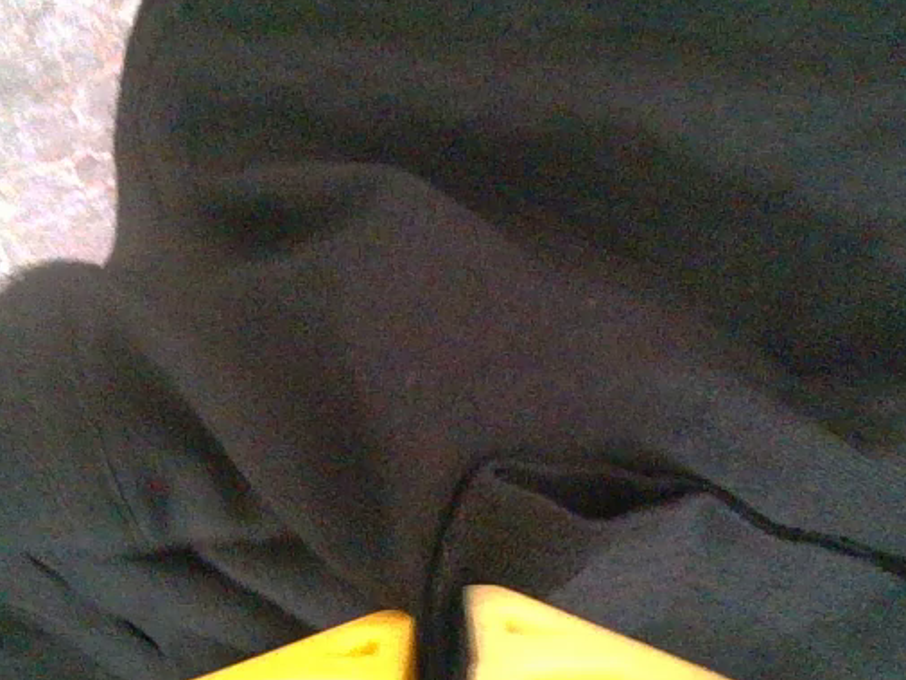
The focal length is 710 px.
Q: How much more must the gripper move forward for its fingers to be level with the black cloth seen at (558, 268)? Report lengths in cm. Digits only.
A: 5.9
Q: In the end effector's frame, what's the up/down move from the current aim to the black cloth? Report lengths in cm. Digits only. Count up as positive.
A: 3.0
Q: Sideways, where's the black cloth compared to the fingertips? Report lengths in cm. Digits only. Use signs: + is right.
A: 2.2
